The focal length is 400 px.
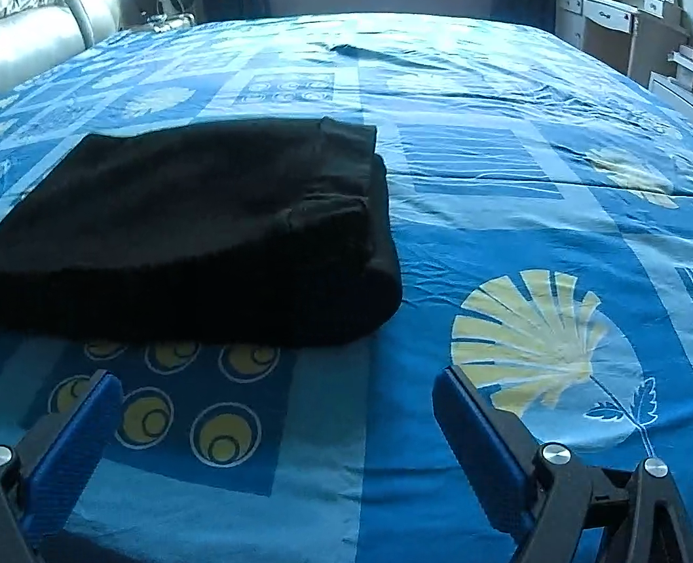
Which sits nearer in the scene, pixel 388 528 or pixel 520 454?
pixel 520 454

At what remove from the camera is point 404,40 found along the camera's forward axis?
848 mm

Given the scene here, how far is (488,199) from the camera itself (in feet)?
1.060

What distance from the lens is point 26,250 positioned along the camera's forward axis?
201 millimetres

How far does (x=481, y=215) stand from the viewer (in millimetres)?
307

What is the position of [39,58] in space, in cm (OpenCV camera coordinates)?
(-104.3, -78.8, 94.1)

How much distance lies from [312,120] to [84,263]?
0.197m

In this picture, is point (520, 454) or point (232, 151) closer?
point (520, 454)

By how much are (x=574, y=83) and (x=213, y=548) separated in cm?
89.4

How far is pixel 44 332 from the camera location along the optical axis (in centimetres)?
21.0

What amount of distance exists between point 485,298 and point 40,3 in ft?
5.666

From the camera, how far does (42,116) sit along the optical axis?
59.9 centimetres

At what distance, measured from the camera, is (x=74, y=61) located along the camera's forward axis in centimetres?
101.8

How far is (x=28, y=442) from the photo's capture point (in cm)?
6.3

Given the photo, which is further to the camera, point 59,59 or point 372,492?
point 59,59

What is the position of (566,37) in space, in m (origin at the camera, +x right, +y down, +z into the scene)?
(1.673, -1.685, 2.198)

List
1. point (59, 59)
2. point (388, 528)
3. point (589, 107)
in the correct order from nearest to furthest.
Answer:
point (388, 528) < point (589, 107) < point (59, 59)

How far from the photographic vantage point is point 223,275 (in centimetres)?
19.8

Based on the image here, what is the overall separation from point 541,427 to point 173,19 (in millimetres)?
2376

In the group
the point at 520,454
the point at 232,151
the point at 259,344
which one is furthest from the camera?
the point at 232,151

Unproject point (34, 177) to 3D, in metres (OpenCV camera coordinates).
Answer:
(-0.398, -0.133, 0.393)

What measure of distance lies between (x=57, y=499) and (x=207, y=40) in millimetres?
1290

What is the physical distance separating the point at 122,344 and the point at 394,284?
16.0 cm
